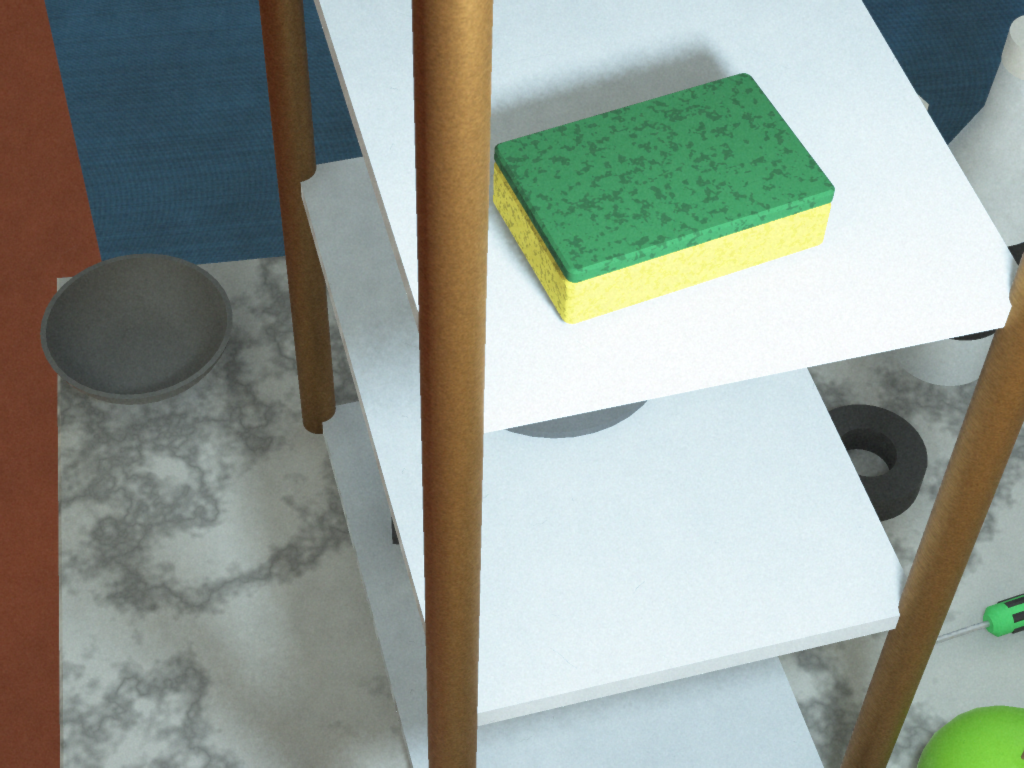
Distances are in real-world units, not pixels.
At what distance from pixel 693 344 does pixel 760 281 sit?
35 millimetres

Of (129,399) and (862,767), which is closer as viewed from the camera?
(862,767)

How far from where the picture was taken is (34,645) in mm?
1703

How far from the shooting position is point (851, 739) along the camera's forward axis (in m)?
0.81

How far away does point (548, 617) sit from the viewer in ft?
2.36

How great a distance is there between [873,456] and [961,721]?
203 millimetres

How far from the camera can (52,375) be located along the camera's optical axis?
1898 mm

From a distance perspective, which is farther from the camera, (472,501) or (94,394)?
(94,394)

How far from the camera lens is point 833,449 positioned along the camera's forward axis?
2.534 feet

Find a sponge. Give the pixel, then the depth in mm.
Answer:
(660, 196), 569 mm

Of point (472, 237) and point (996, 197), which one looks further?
point (996, 197)

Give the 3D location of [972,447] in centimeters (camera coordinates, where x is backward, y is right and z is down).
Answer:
(-63.1, 15.6, 2.2)

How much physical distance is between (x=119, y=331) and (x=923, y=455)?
44.9 centimetres

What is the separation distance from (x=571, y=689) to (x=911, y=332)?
0.21m

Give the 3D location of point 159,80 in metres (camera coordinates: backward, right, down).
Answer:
(-1.330, -0.252, -0.217)

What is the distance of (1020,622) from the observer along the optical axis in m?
0.94

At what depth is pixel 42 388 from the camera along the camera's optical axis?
1887 millimetres

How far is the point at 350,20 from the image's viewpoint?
655 millimetres
